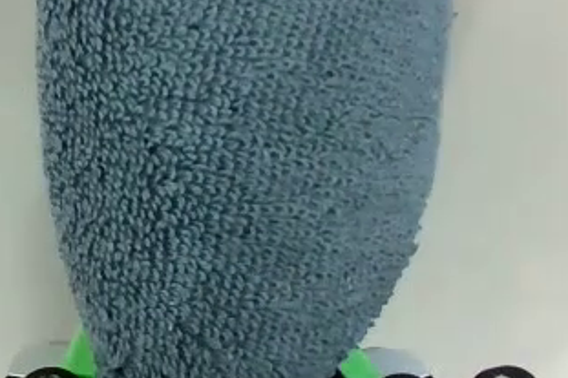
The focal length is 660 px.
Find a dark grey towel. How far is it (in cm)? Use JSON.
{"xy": [243, 150], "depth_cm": 9.2}
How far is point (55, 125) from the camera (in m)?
0.094
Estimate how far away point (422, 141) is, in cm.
10.6
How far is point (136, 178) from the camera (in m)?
0.092
